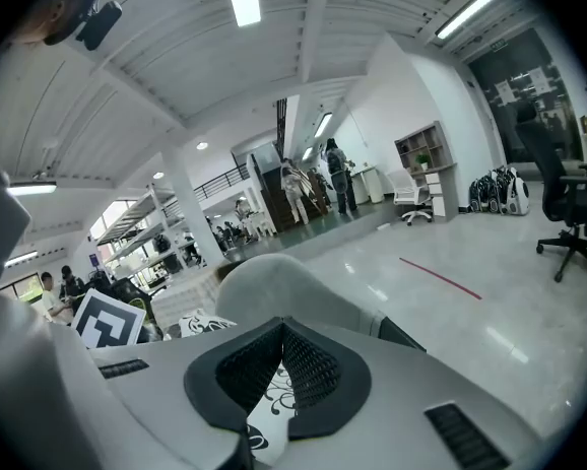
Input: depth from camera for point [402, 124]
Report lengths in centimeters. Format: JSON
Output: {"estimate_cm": 195.2}
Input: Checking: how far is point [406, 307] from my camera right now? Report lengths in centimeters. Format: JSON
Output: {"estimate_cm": 88.9}
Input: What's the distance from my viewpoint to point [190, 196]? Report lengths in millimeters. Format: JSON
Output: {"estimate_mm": 2115}
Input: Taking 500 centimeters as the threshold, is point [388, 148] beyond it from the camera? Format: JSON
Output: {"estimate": false}
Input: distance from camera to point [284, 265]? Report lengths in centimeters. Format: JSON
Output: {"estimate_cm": 42.4}
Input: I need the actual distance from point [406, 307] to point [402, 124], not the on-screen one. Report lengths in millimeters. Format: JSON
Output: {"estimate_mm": 2752}
